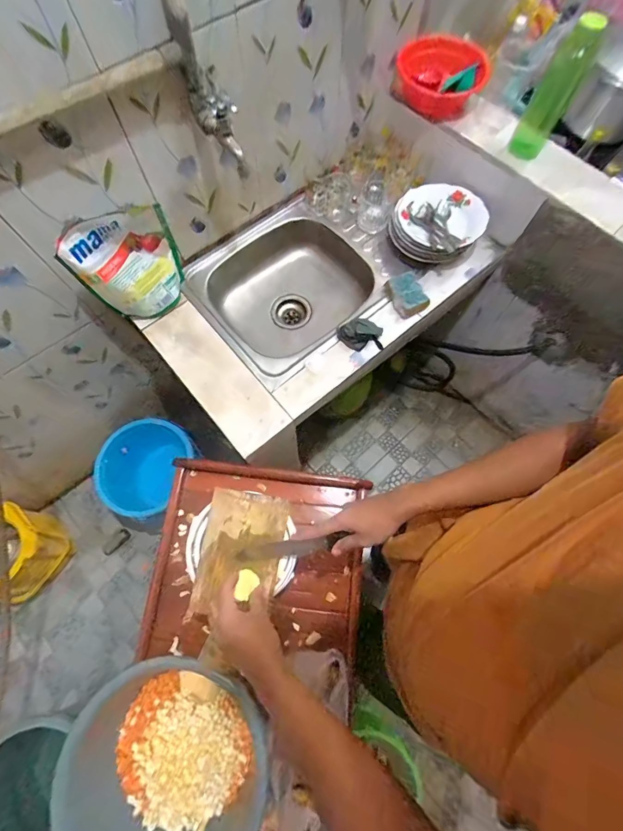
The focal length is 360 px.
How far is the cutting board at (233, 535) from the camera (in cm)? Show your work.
Endpoints: (234, 490), (205, 615)
True span ≈ 20.6 cm
Apparent span = √((234 - 205)² + (615 - 490)²) = 128 px
Distance from the camera = focal length × true span / apparent span = 360 × 20.6 / 128 = 57.9 cm
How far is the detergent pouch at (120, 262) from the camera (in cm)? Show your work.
Endpoints: (56, 257), (180, 257)
True span ≈ 25.6 cm
Apparent span = 180 - 56 = 124 px
Distance from the camera = focal length × true span / apparent span = 360 × 25.6 / 124 = 74.3 cm
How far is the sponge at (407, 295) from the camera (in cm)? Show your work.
Endpoints: (395, 276), (417, 314)
True span ≈ 10.7 cm
Apparent span = √((417 - 395)² + (314 - 276)²) = 44 px
Distance from the camera = focal length × true span / apparent span = 360 × 10.7 / 44 = 87.5 cm
